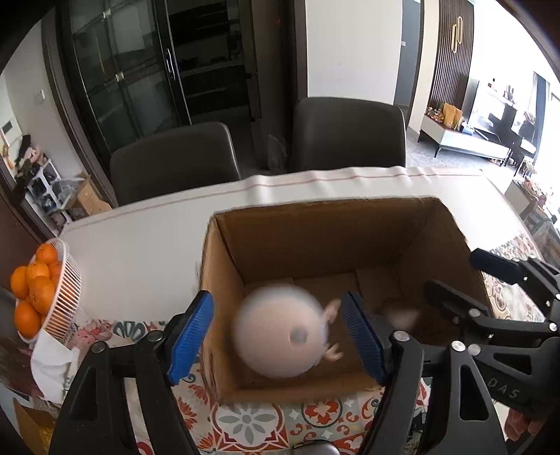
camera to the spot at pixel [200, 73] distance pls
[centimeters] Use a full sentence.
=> Seen from the camera, the spot at pixel [200, 73] lies at a depth of 211.2 cm.
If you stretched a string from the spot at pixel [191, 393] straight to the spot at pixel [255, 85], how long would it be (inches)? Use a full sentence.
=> As the crow flies, the spot at pixel [191, 393] to the spot at pixel [255, 85] is 60.0 in.
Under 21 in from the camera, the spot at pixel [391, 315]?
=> yes
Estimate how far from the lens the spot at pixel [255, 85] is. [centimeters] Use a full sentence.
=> Relative to the camera, the spot at pixel [255, 85] sits at a depth of 114.9 cm.
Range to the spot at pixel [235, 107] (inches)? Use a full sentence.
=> From the lens, the spot at pixel [235, 107] is about 103.7 in away.
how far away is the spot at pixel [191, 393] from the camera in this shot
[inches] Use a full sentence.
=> From the viewpoint of this photo, the spot at pixel [191, 393] is 8.4 in away.
